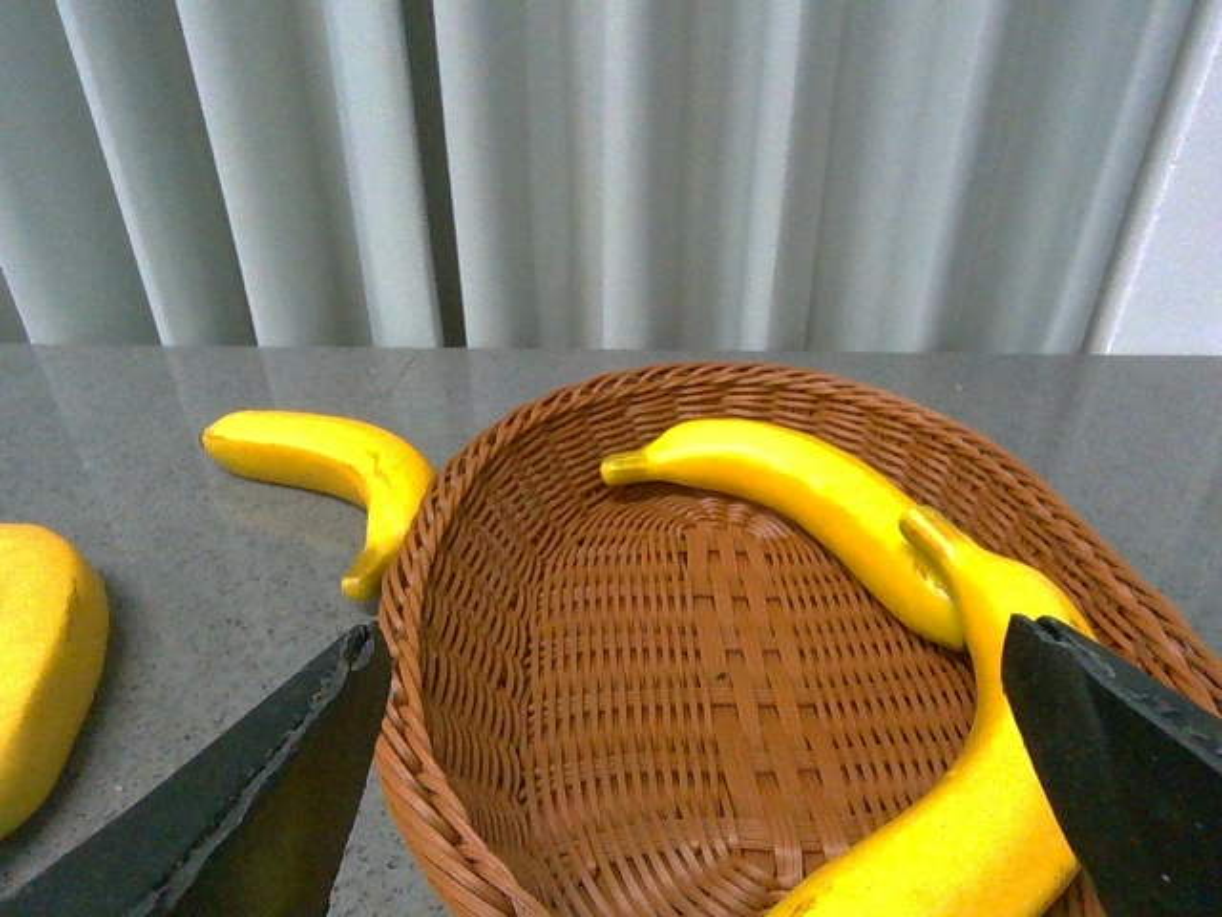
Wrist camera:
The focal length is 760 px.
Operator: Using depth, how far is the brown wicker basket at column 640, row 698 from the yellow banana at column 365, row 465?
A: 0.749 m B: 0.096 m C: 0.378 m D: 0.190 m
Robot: D
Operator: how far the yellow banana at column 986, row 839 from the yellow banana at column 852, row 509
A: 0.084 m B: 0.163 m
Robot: B
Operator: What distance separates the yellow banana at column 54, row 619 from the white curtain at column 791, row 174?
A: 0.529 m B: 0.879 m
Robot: A
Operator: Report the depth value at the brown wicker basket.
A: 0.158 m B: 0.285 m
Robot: B
